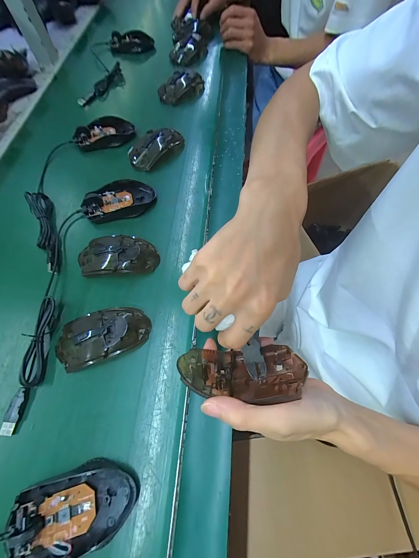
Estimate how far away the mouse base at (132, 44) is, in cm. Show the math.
Edge pixels: (108, 44), (154, 41)
Physical size ≈ 11.5 cm
Size in the image = √((154 - 108)² + (44 - 41)²) = 46 px
Focal length ≈ 230 px
Distance from the camera = focal length × physical size / size in the image = 230 × 11.5 / 46 = 57.5 cm
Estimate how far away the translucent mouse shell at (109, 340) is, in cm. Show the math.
Edge pixels: (55, 353), (148, 317)
Physical size ≈ 12.0 cm
Size in the image = √((148 - 55)² + (353 - 317)²) = 100 px
Distance from the camera = focal length × physical size / size in the image = 230 × 12.0 / 100 = 27.6 cm
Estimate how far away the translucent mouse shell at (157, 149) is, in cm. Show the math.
Edge pixels: (132, 165), (176, 130)
Physical size ≈ 10.1 cm
Size in the image = √((176 - 132)² + (165 - 130)²) = 56 px
Distance from the camera = focal length × physical size / size in the image = 230 × 10.1 / 56 = 41.5 cm
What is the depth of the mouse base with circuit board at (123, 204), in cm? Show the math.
Edge pixels: (80, 207), (155, 193)
Physical size ≈ 12.2 cm
Size in the image = √((155 - 80)² + (207 - 193)²) = 76 px
Distance from the camera = focal length × physical size / size in the image = 230 × 12.2 / 76 = 36.9 cm
